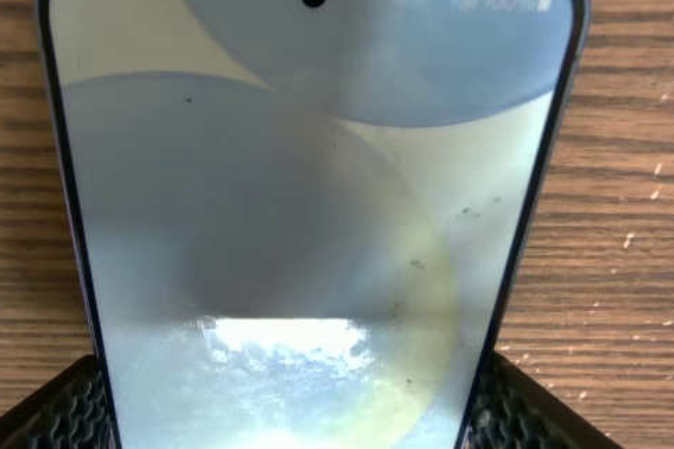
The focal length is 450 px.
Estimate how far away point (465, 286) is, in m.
0.08
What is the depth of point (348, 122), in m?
0.07
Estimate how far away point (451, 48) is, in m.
0.07
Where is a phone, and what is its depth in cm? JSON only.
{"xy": [307, 113], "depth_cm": 6.9}
